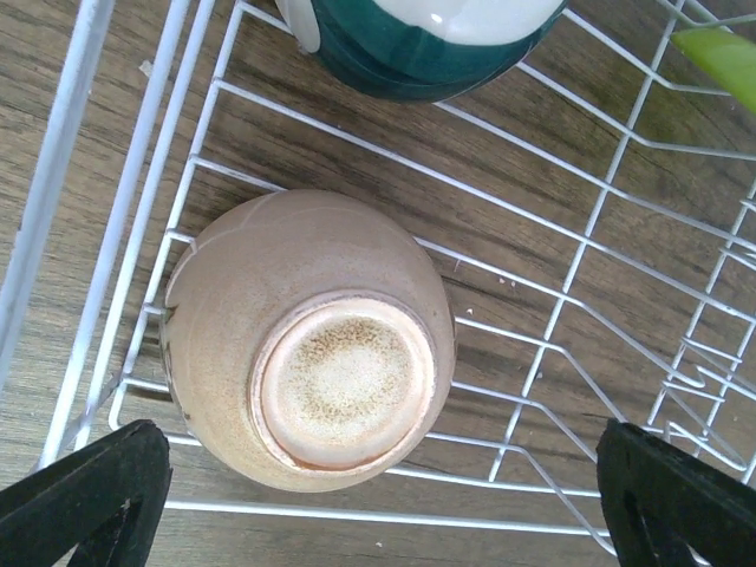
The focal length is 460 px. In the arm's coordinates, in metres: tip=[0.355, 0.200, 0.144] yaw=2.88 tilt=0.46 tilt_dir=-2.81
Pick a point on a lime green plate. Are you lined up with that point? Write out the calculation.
Lime green plate: at (721, 52)
Where the gripper would land: (328, 376)
Offset right in the picture ≈ 0.169 m
Offset up in the picture ≈ 0.108 m
Picture right, in the arm's axes = (cos(yaw), sin(yaw)) = (cos(2.88), sin(2.88)) = (-0.966, 0.259)
Picture up, in the arm's axes = (-sin(yaw), cos(yaw)) = (-0.259, -0.966)
Move = offset right · picture right + offset up · picture up = 0.169 · (-0.966, 0.259) + 0.108 · (-0.259, -0.966) = (-0.191, -0.061) m
Target = tip + move = (0.355, 0.200) + (-0.191, -0.061) = (0.164, 0.139) m
Length of the move = √((-0.191)² + (-0.061)²) = 0.201 m
Lined up (within 0.02 m)? 0.201 ≥ 0.02, so no
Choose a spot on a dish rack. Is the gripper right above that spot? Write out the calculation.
Dish rack: at (717, 365)
Where the gripper would land: (328, 376)
Offset right in the picture ≈ 0.300 m
Offset up in the picture ≈ -0.066 m (measured parallel to the ground, though from here the point appears above the landing spot)
Picture right, in the arm's axes = (cos(yaw), sin(yaw)) = (cos(2.88), sin(2.88)) = (-0.966, 0.259)
Picture up, in the arm's axes = (-sin(yaw), cos(yaw)) = (-0.259, -0.966)
Move = offset right · picture right + offset up · picture up = 0.300 · (-0.966, 0.259) + (-0.066) · (-0.259, -0.966) = (-0.273, 0.141) m
Target = tip + move = (0.355, 0.200) + (-0.273, 0.141) = (0.082, 0.341) m
Length of the move = √((-0.273)² + 0.141²) = 0.307 m
Lined up (within 0.02 m)? 0.307 ≥ 0.02, so no
